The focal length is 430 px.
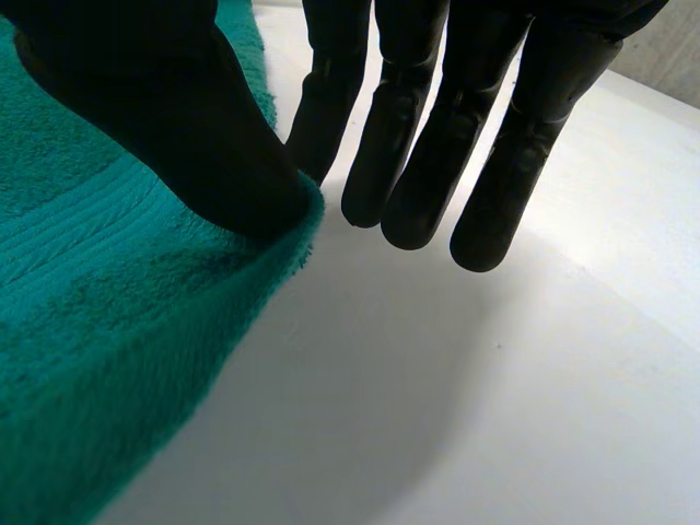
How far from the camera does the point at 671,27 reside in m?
0.559

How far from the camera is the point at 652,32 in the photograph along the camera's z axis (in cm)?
57.4

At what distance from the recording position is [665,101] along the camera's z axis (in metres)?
0.566

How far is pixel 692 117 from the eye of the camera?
53.8 cm
